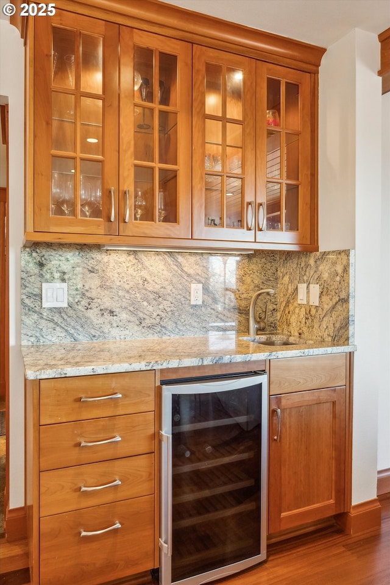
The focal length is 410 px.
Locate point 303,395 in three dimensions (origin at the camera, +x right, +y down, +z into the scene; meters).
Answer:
(0.52, 0.49, 1.97)

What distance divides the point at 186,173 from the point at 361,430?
1.61 m

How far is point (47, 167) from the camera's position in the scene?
1729 mm

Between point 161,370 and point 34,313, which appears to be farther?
point 34,313

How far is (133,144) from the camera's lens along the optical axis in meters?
1.88

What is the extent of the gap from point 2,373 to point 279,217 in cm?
387

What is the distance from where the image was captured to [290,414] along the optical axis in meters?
1.95

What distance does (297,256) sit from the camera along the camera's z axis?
8.25ft

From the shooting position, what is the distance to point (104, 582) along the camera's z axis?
157 centimetres

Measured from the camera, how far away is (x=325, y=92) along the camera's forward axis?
7.49 ft

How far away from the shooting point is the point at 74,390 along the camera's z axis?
4.91 feet

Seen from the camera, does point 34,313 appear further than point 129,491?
Yes

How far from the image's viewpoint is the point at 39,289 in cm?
203

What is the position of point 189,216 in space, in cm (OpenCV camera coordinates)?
(-3, -37, 200)

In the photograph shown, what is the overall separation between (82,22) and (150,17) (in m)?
0.31

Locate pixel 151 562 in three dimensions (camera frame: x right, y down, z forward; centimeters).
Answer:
(-17, 107, 163)

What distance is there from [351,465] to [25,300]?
185cm

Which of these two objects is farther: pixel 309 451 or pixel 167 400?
pixel 309 451

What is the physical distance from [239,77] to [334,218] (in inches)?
34.9

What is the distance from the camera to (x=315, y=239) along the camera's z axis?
2.34 m

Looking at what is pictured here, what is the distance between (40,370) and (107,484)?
0.51 meters
